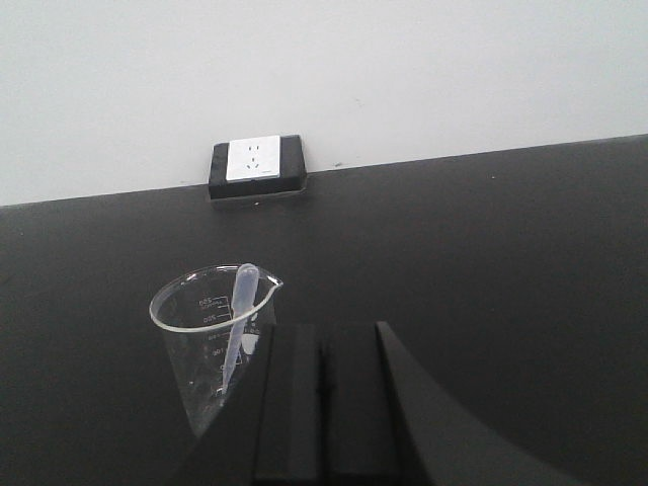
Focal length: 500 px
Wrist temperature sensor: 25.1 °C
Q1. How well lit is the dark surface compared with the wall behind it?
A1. Dim, with a brighter wall

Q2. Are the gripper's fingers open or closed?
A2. The gripper looks closed, with its fingers together.

Q3. Is the spot at pixel <636, 221> nearer the camera than the spot at pixel <561, 53> is? Reply YES or NO.
A3. YES

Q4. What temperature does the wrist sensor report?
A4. The wrist sensor reports 25.1 °C.

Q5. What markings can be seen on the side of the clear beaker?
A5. It has white measuring lines and numbers printed on it.

Q6. Based on this photo, what's the distance between the spot at pixel <278, 133> and the plastic dropper seen at <245, 288>?
A6. The straight-line distance between the spot at pixel <278, 133> and the plastic dropper seen at <245, 288> is 54.4 cm.

Q7. I want to know how far the spot at pixel <636, 221> is from the black bench seen at <486, 263>.
A7. Straight-line distance, the spot at pixel <636, 221> to the black bench seen at <486, 263>: 17.8 cm.

